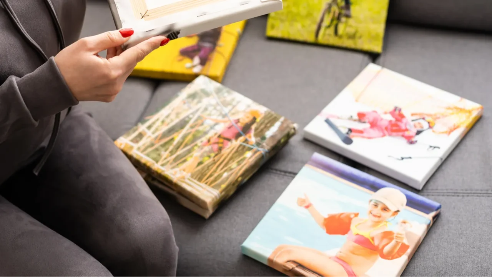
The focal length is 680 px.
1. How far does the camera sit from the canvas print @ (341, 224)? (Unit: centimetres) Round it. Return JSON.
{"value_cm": 95}
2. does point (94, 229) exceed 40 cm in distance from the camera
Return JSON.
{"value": true}
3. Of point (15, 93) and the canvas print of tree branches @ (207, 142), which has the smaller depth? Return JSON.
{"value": "point (15, 93)"}
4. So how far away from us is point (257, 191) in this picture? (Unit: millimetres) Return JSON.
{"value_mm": 1014}
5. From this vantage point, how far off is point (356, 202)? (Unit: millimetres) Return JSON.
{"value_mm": 971}
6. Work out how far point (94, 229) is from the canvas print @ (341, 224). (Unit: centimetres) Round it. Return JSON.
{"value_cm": 34}
